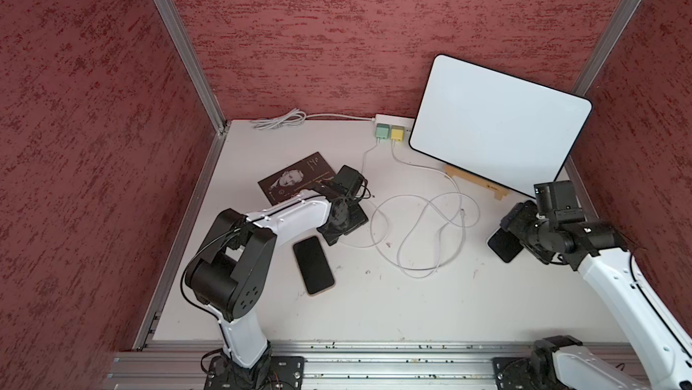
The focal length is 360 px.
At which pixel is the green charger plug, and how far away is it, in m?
(382, 130), 1.182 m
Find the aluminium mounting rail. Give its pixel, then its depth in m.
(200, 371), 0.742 m
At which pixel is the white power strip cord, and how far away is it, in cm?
(293, 118), 122.0 cm
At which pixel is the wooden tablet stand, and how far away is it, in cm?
(500, 191), 101.1 cm
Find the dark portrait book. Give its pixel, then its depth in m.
(313, 170), 1.089 m
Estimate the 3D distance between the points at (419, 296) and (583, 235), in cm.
44.1
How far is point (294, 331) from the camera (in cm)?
81.5
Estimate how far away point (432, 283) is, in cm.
88.7
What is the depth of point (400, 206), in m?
1.02
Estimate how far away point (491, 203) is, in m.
1.03
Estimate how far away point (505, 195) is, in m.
1.01
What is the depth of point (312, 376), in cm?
76.3
